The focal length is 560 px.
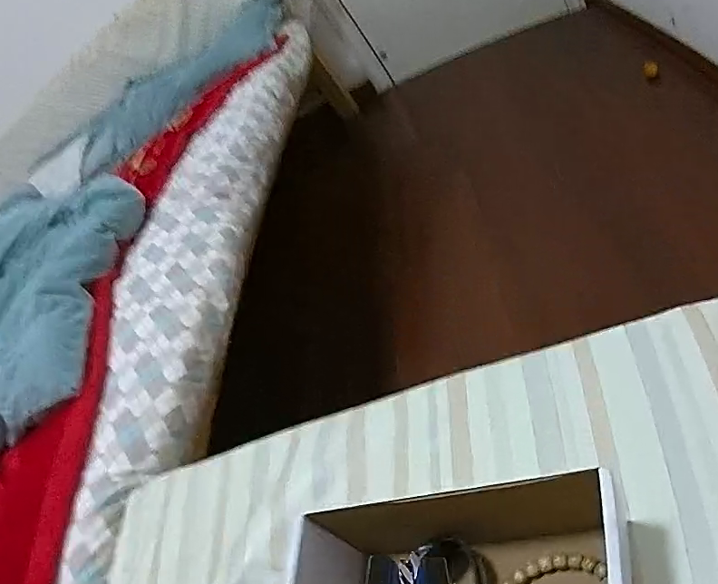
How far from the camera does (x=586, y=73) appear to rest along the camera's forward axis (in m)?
1.558

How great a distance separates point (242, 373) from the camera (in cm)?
136.0

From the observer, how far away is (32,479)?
58.0 centimetres

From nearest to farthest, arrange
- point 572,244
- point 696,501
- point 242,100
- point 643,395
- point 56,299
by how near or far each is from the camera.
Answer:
point 696,501
point 643,395
point 56,299
point 572,244
point 242,100

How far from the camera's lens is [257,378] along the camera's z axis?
51.75 inches

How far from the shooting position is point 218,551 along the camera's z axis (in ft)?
1.369

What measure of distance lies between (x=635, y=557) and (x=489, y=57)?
6.721 feet

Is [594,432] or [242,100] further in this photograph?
[242,100]

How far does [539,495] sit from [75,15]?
241.3cm

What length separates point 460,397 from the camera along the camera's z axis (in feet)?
1.287

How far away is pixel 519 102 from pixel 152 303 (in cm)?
129.8

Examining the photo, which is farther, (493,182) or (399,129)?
(399,129)

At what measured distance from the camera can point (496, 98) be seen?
5.577 ft

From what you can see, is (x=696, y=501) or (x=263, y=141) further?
(x=263, y=141)

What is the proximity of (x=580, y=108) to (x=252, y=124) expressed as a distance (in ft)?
2.868

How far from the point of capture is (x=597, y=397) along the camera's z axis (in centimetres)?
33.3

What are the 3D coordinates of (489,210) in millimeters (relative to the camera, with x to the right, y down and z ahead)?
(301, -200, 1298)

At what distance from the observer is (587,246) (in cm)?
105.7

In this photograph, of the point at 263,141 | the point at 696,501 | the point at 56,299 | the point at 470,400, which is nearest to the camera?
the point at 696,501

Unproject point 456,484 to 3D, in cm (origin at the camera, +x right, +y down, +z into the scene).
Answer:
(6.4, 12.5, 34.5)

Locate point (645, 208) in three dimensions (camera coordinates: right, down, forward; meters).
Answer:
(0.578, -0.201, 1.047)

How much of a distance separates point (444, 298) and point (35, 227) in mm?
868

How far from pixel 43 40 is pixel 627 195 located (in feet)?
7.330
